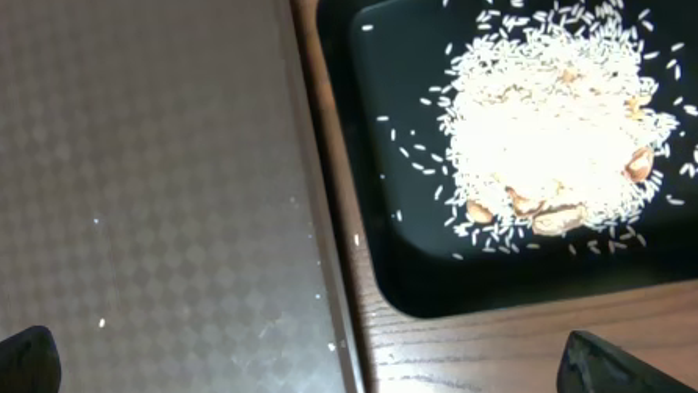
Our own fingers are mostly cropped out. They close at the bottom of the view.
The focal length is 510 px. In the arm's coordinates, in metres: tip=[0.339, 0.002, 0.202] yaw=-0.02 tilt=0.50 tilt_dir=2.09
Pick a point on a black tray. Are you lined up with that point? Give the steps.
Black tray: at (401, 245)
Where the gripper would land: (401, 246)
Gap right in the image ≈ 0.000 m
Gap up in the image ≈ 0.001 m
Image right, in the arm's axes = (cos(yaw), sin(yaw)) = (cos(-0.02), sin(-0.02)) = (1.000, -0.020)
Image up, in the arm's axes = (-sin(yaw), cos(yaw)) = (0.020, 1.000)
Move = gap right × image right + gap up × image up = 0.000 × (1.000, -0.020) + 0.001 × (0.020, 1.000) = (0.000, 0.001) m
Goal = tip + move = (0.339, 0.002) + (0.000, 0.001) = (0.339, 0.003) m
Distance to move = √(0.000² + 0.001²) = 0.001 m
Lined up (within 0.02 m)? 0.001 < 0.02, so yes
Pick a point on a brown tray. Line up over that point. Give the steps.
Brown tray: at (121, 144)
Where the gripper would land: (401, 246)
Gap right in the image ≈ -0.188 m
Gap up in the image ≈ 0.062 m
Image right, in the arm's axes = (cos(yaw), sin(yaw)) = (cos(-0.02), sin(-0.02)) = (1.000, -0.020)
Image up, in the arm's axes = (-sin(yaw), cos(yaw)) = (0.020, 1.000)
Move = gap right × image right + gap up × image up = -0.188 × (1.000, -0.020) + 0.062 × (0.020, 1.000) = (-0.187, 0.066) m
Goal = tip + move = (0.339, 0.002) + (-0.187, 0.066) = (0.152, 0.068) m
Distance to move = √((-0.187)² + 0.066²) = 0.198 m
Lined up already (within 0.02 m)? 0.198 ≥ 0.02, so no
